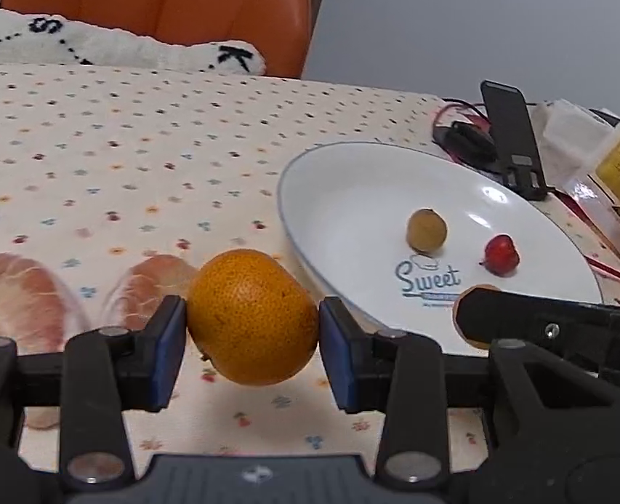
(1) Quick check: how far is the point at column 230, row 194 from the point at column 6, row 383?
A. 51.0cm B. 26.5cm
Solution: B
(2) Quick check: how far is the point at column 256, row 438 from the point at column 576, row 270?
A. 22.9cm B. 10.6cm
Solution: A
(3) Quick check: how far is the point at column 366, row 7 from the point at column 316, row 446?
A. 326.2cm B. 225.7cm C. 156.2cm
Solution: C
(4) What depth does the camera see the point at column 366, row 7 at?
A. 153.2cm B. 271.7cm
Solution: A
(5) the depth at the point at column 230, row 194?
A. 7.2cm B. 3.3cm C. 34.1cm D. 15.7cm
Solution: C
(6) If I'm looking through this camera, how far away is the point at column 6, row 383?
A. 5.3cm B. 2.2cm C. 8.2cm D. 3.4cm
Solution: C
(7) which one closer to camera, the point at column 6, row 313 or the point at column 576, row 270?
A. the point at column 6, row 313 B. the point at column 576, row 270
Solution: A
